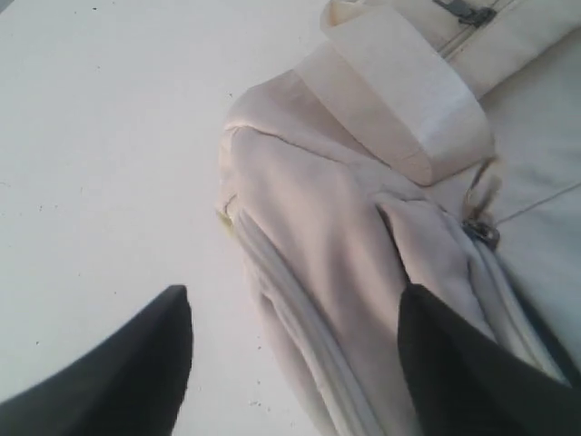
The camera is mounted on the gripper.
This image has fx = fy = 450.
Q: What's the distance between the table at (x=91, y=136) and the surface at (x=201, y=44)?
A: 5.0 in.
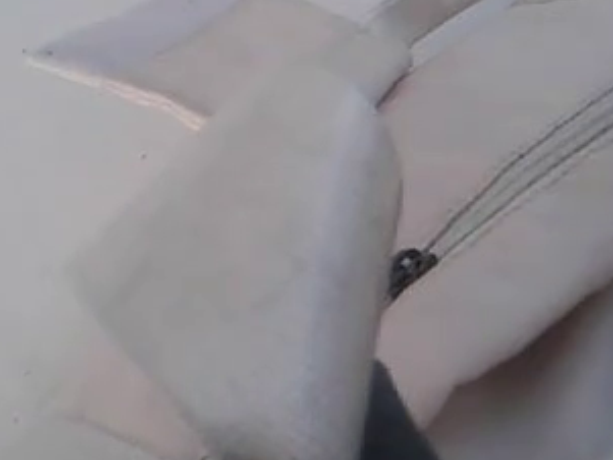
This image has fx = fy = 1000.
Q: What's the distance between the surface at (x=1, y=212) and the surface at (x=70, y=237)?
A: 1.0 in.
